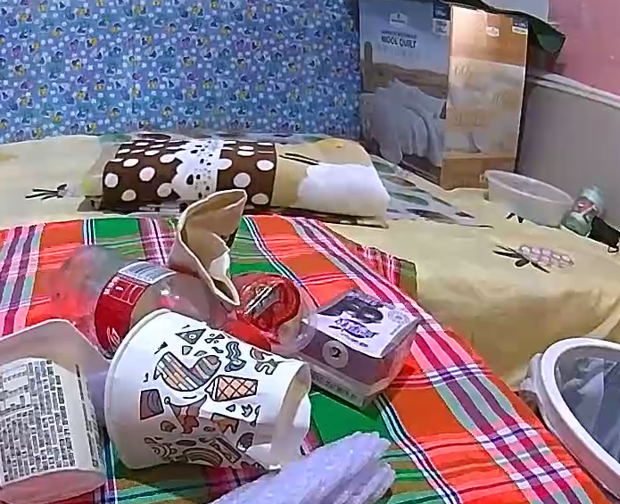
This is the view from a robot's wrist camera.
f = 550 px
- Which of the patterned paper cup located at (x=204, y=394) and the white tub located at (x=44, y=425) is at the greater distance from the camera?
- The patterned paper cup, it's more distant.
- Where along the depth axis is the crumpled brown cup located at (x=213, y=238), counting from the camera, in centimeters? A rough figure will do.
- Roughly 29 cm from the viewpoint.
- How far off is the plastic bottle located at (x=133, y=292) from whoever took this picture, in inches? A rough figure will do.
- The depth is 11 in.
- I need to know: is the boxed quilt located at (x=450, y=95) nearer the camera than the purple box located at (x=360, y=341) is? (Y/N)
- N.
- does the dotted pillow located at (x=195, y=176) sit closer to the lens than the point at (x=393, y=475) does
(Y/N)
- N.
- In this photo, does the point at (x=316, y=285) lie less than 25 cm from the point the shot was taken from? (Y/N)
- N.
